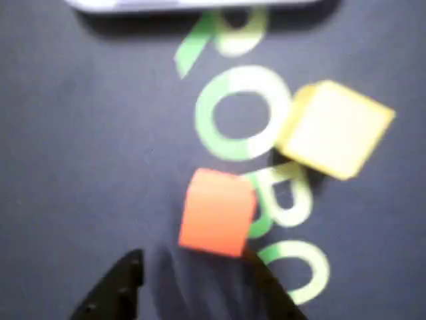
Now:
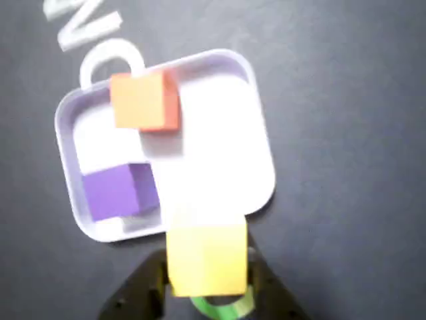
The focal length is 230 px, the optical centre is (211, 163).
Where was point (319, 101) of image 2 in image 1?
out of view
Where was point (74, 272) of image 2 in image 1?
[56, 87]
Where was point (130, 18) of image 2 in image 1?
out of view
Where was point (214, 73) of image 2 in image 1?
out of view
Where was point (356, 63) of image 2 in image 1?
out of view
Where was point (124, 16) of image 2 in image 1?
out of view
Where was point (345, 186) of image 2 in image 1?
out of view
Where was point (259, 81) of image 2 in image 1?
out of view
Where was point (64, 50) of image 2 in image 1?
out of view
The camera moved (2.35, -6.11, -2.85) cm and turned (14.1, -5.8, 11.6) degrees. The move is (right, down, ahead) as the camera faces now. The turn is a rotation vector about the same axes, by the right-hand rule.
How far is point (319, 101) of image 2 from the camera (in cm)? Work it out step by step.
Match in image 1: out of view, so can't triangulate
Estimated depth ≈ 13.2 cm
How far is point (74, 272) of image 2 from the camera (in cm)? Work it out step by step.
Match in image 1: (56, 87)
Lens distortion: small
With the camera's turn undone = (56, 87) rotated by (-14.1, 5.8, -11.6) degrees = (87, 176)
Disparity in y = 176 - 272 = -96 px
Pixels from centre = 176 - 163 = 13 px
Depth = (focal length * move down - pixels from centre * move ahead) / disparity = (230 * (-6.11) - 13 * (-2.85)) / (-96) = (-1405.3 - (-37.05)) / (-96) = -1368.25 / (-96) = 14.3 cm
